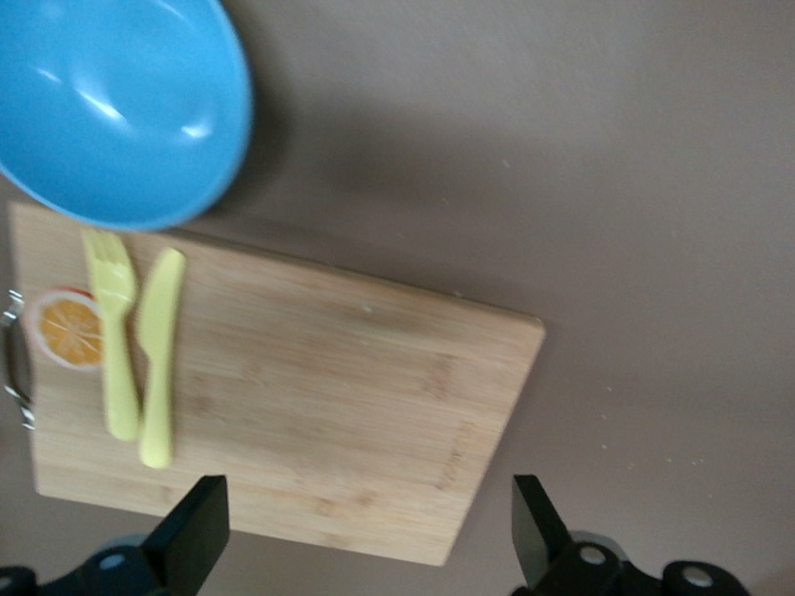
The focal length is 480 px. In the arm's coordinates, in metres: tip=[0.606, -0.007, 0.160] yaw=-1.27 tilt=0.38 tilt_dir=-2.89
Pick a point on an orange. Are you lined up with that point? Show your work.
Orange: at (62, 319)
Going straight down, the gripper lands at: (387, 296)
Offset right in the image ≈ -0.205 m
Offset up in the image ≈ -0.010 m
Image right, in the arm's axes = (cos(yaw), sin(yaw)) = (cos(-1.27), sin(-1.27)) = (0.296, -0.955)
Image up, in the arm's axes = (-sin(yaw), cos(yaw)) = (0.955, 0.296)
Move = offset right × image right + offset up × image up = -0.205 × (0.296, -0.955) + (-0.010) × (0.955, 0.296) = (-0.070, 0.193) m
Target = tip + move = (0.606, -0.007) + (-0.070, 0.193) = (0.536, 0.186) m
Distance to move = √((-0.070)² + 0.193²) = 0.205 m
Lined up (within 0.02 m)? 0.205 ≥ 0.02, so no
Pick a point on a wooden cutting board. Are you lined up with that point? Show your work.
Wooden cutting board: at (349, 397)
Going straight down, the gripper lands at: (387, 296)
Offset right in the image ≈ -0.028 m
Offset up in the image ≈ -0.075 m
Image right, in the arm's axes = (cos(yaw), sin(yaw)) = (cos(-1.27), sin(-1.27)) = (0.296, -0.955)
Image up, in the arm's axes = (-sin(yaw), cos(yaw)) = (0.955, 0.296)
Move = offset right × image right + offset up × image up = -0.028 × (0.296, -0.955) + (-0.075) × (0.955, 0.296) = (-0.080, 0.005) m
Target = tip + move = (0.606, -0.007) + (-0.080, 0.005) = (0.526, -0.002) m
Distance to move = √((-0.080)² + 0.005²) = 0.080 m
Lined up (within 0.02 m)? 0.080 ≥ 0.02, so no
